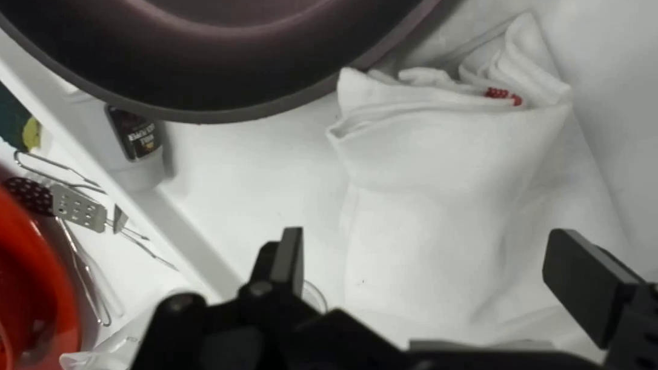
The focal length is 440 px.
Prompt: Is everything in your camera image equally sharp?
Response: No, the image is somewhat soft, and my gripper close to the camera looks blurry.

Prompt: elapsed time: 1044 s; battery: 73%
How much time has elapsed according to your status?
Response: The elapsed time is 1044 seconds.

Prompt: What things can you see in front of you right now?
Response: I can see a folded white cloth, a dark round pan or bowl, a small white bottle with a black label, some metal utensils, a red-orange object and my black gripper.

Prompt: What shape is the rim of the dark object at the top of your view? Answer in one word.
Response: Round

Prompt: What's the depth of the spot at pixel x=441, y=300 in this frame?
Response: 234 mm

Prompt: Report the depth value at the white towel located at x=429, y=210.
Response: 214 mm

